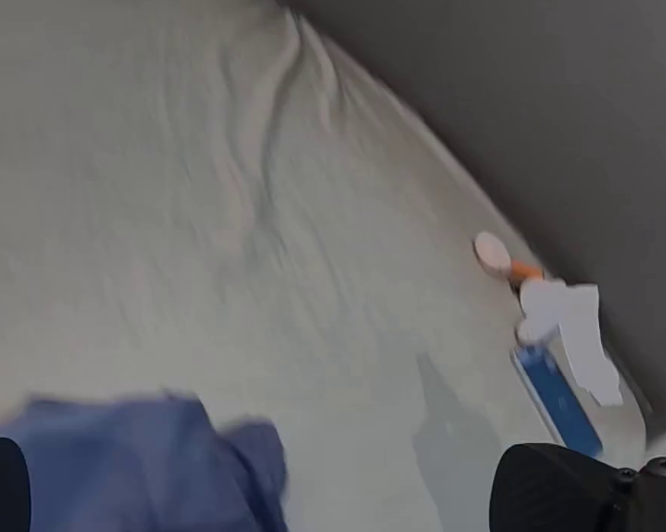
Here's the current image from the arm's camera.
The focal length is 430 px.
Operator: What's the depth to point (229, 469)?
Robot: about 0.223 m
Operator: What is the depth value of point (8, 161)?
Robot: about 0.281 m
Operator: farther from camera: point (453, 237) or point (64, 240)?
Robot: point (453, 237)
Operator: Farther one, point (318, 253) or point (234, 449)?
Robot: point (318, 253)
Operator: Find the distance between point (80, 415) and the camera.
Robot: about 0.201 m
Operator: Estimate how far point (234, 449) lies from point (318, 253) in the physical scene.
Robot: about 0.211 m
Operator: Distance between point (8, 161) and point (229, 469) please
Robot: about 0.295 m
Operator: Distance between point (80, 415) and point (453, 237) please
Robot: about 0.482 m
